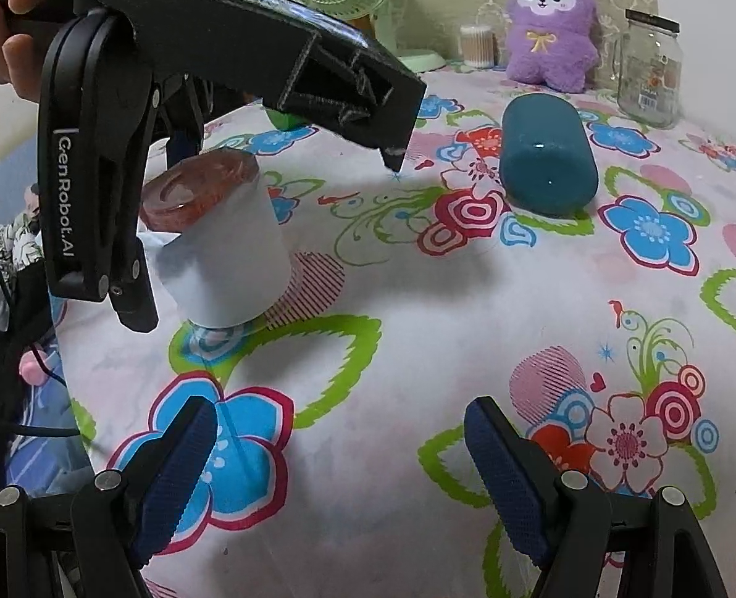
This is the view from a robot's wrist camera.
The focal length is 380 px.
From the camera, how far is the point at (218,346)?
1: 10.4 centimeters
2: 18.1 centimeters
2

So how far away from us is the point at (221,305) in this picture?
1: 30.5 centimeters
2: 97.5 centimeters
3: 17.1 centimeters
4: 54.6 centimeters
3

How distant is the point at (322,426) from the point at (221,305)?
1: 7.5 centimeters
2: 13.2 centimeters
1

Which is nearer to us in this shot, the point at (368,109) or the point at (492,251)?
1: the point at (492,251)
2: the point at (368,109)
2

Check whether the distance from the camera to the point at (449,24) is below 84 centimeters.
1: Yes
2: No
1

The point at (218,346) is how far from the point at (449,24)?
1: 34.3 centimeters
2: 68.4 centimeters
2

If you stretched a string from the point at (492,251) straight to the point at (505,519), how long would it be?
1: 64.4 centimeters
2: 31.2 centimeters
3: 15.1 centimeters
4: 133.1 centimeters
3

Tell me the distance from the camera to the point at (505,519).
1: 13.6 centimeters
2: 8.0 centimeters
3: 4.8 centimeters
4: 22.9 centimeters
2

